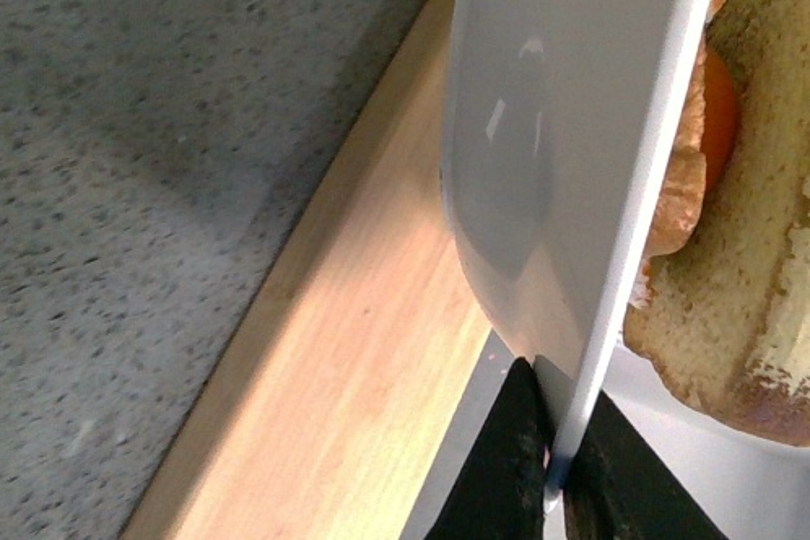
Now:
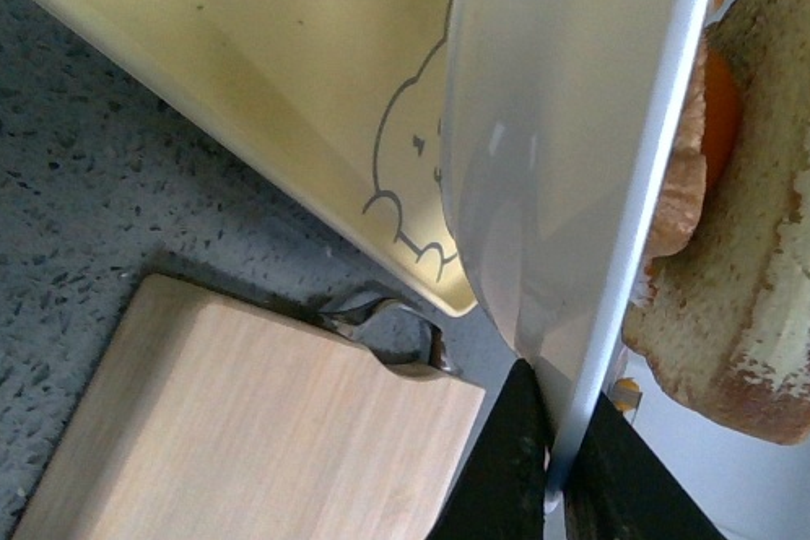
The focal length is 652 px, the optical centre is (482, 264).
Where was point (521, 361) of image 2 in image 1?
on the gripper
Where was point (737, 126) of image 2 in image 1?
moved
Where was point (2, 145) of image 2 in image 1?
out of view
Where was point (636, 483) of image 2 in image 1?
on the gripper
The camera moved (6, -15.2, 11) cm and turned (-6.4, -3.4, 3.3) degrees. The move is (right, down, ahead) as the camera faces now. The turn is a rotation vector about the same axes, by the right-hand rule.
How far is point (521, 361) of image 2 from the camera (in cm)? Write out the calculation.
Match in image 1: it moves with the camera, so can't triangulate
Depth ~ 9.7 cm
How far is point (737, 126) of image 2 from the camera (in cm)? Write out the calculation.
Match in image 1: it moved, so can't triangulate
Depth ~ 12.3 cm
